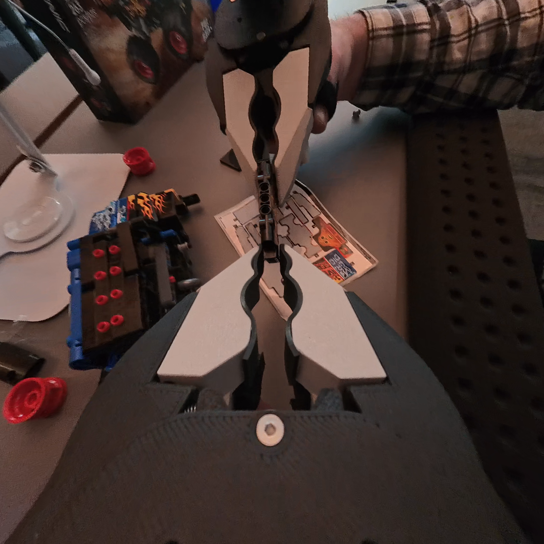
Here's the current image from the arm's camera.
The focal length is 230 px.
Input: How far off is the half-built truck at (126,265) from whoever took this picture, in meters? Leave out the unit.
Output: 0.138
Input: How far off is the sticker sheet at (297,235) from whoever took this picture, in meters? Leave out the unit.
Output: 0.240
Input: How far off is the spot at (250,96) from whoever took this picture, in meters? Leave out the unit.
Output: 0.160
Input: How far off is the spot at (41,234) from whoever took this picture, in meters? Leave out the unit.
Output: 0.252
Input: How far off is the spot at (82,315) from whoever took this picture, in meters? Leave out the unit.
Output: 0.125
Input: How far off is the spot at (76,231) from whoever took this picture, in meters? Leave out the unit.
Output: 0.259
